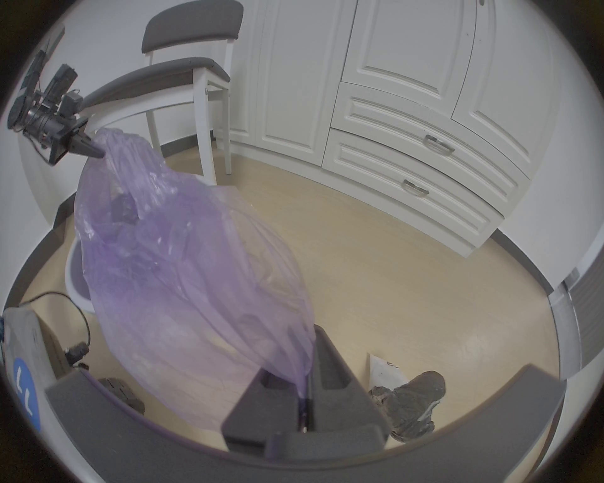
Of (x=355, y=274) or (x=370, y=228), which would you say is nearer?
(x=355, y=274)

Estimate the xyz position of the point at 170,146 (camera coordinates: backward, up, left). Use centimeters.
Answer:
(-81.3, 64.5, 89.1)

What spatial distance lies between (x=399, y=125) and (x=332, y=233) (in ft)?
1.451

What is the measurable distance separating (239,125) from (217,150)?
0.290m

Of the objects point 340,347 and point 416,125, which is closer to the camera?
point 340,347

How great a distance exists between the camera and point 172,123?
74.9 cm

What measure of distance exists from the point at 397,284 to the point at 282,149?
0.752 metres

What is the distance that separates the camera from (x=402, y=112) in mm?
395

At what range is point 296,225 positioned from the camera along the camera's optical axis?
0.527m

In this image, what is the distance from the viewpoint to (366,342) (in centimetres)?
30.6

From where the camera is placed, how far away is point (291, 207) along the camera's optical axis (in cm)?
59.3

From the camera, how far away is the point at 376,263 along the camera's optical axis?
465 mm

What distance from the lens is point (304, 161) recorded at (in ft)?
2.380

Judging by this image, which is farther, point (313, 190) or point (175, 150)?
point (175, 150)

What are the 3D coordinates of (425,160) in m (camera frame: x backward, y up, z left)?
(-0.446, 0.283, -0.431)

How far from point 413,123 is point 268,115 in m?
0.619

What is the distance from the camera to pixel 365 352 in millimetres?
290

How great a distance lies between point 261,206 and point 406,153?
556mm

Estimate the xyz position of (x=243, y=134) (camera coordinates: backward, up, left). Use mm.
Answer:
(-778, 599, 328)

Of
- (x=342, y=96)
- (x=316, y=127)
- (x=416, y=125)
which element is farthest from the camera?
(x=316, y=127)

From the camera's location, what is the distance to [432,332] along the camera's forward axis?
0.324 m

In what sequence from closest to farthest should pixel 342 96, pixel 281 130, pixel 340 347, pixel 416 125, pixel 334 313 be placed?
pixel 340 347, pixel 334 313, pixel 416 125, pixel 342 96, pixel 281 130

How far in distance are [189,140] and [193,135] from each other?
0.160ft
